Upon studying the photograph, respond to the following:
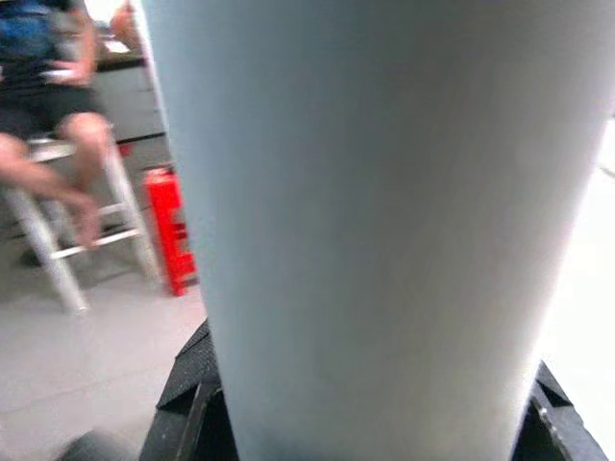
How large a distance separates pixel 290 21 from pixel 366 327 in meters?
0.037

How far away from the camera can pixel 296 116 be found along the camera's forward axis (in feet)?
0.134

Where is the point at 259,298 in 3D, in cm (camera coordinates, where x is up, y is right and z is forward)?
(-1.0, -0.7, 5.3)

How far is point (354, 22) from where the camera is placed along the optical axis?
37 millimetres

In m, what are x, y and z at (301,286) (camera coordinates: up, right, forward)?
(-0.008, -0.001, 0.050)

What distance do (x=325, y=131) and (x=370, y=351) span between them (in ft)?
0.099

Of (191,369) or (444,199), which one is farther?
(191,369)

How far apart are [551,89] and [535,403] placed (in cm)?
5.2

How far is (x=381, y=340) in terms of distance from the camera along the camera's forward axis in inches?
2.04

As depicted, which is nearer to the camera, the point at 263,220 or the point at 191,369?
the point at 263,220

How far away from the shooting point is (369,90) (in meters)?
0.039

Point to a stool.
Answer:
(53,151)

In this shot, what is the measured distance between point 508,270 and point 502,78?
0.92 inches

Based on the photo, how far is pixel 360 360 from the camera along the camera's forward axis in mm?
53

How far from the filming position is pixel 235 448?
68mm

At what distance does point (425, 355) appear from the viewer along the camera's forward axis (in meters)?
0.053

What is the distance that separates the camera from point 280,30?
38mm

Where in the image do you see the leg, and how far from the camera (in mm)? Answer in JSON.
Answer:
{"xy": [365, 231], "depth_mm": 45}
